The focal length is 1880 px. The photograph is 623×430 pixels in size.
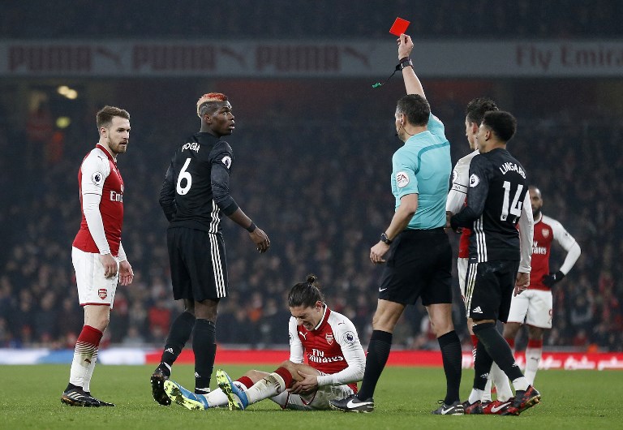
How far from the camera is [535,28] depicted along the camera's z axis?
50594 millimetres

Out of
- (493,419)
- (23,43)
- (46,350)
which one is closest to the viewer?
(493,419)

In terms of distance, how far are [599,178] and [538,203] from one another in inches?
1132

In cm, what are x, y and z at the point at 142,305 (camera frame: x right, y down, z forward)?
(-358, 192, 3994)

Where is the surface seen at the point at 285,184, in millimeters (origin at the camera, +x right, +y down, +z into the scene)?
(-700, -807, 50031)

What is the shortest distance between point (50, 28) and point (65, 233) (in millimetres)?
6254

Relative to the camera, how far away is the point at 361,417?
1231cm

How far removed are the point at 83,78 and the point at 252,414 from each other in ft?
124

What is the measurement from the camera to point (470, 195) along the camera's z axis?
43.2ft

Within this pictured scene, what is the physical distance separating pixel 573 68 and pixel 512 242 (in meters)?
36.1

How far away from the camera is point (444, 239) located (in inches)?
528

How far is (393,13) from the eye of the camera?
51937 millimetres

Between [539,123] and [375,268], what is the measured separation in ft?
32.9

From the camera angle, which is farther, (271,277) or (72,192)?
(72,192)

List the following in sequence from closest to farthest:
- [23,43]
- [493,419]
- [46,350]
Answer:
[493,419]
[46,350]
[23,43]

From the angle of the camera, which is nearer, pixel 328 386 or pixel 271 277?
pixel 328 386

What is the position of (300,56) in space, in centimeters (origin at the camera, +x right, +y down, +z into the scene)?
(-29, -414, 4919)

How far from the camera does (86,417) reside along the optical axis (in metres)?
11.9

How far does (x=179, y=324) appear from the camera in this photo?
14.1 meters

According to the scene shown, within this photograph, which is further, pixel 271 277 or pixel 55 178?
pixel 55 178

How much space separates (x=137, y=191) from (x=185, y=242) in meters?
35.4

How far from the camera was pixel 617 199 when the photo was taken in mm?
46875

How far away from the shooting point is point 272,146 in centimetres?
5287
